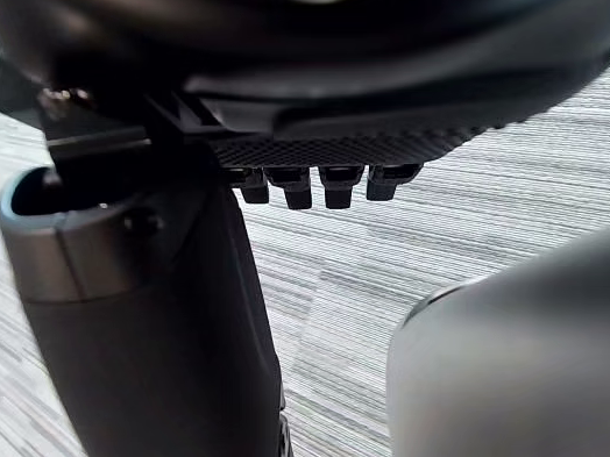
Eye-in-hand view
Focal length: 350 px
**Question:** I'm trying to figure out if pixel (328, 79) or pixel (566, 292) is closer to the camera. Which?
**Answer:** pixel (328, 79)

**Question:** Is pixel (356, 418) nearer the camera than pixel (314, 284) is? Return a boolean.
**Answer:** true

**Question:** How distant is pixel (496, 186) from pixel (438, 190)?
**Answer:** 0.086 m

